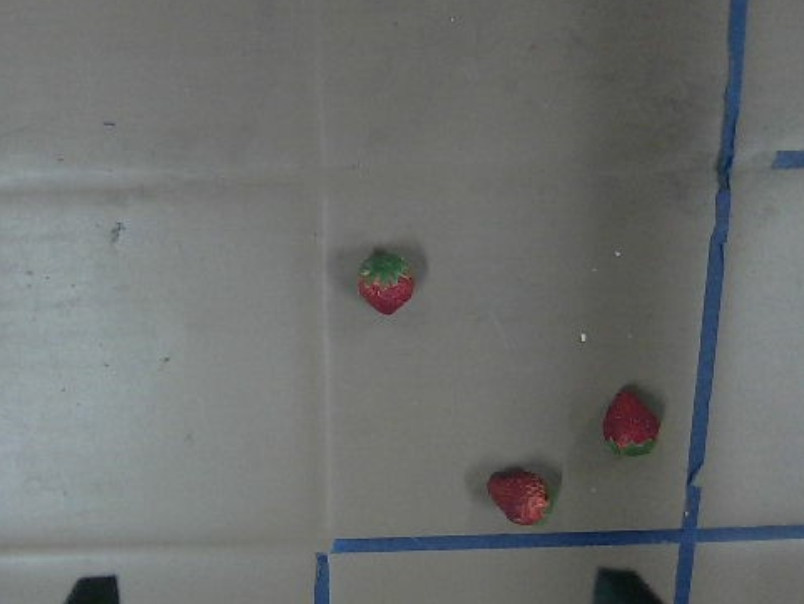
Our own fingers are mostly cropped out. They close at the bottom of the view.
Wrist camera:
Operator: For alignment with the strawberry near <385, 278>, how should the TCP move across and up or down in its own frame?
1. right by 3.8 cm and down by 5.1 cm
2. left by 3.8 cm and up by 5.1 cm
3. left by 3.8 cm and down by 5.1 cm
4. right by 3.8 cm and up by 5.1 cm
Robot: 4. right by 3.8 cm and up by 5.1 cm
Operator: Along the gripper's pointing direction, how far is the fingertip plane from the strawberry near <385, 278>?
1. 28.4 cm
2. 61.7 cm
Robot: 1. 28.4 cm
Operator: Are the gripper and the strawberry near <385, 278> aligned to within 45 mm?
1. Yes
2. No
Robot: 2. No
